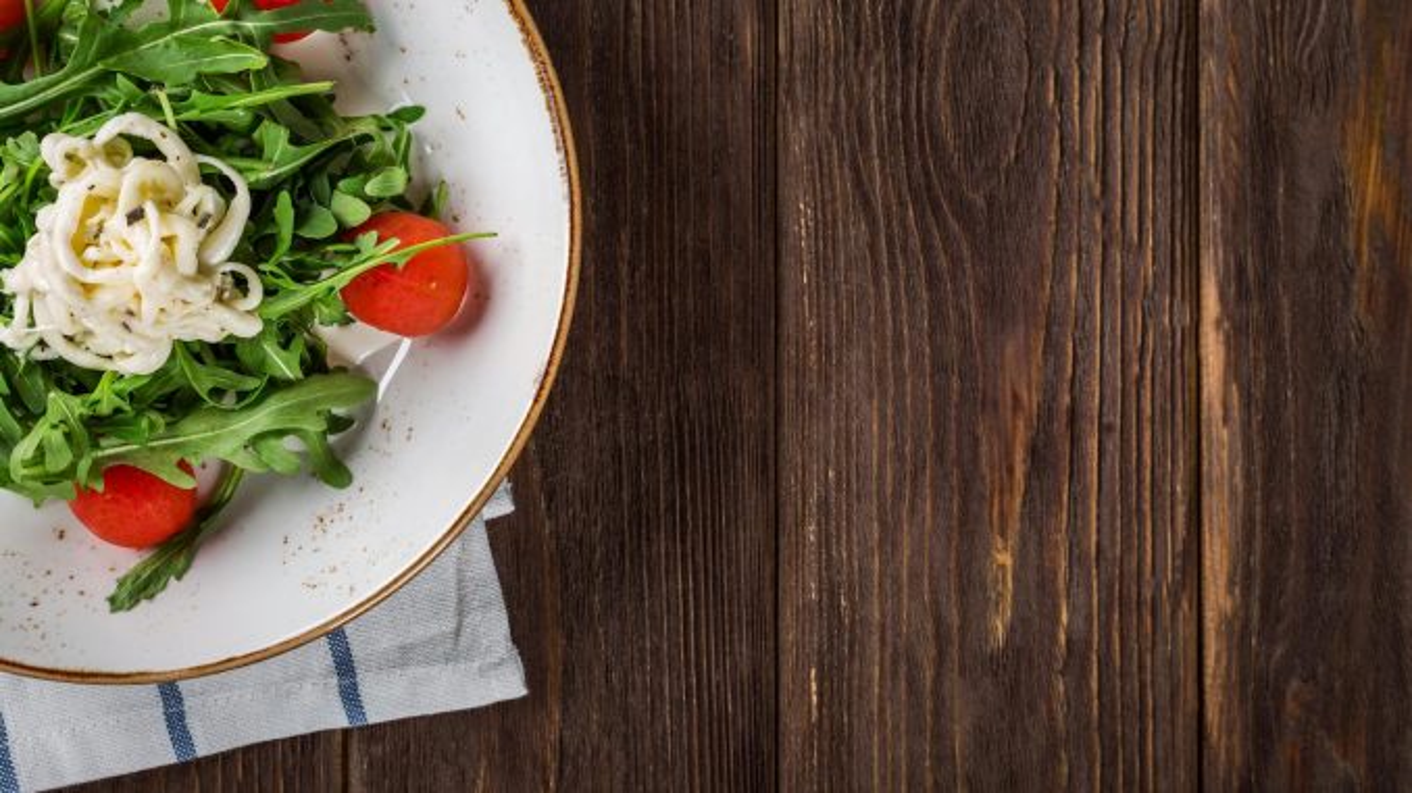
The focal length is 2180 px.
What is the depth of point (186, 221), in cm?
48.0
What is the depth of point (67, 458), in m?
0.491
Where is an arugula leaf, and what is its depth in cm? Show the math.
Position in the image: (240, 427)
Opposite edges: (90, 469), (375, 384)
Span in the image = √((375 - 90)² + (469 - 384)²) = 297 px
Real span ≈ 6.9 cm
Distance = focal length × real span / span in the image = 2180 × 6.9 / 297 = 50.6 cm
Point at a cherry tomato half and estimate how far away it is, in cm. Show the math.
Position in the image: (413, 282)
Opposite edges: (390, 331), (434, 221)
Span in the image = √((434 - 390)² + (331 - 221)²) = 118 px
Real span ≈ 2.7 cm
Distance = focal length × real span / span in the image = 2180 × 2.7 / 118 = 49.9 cm
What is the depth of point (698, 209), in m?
0.563
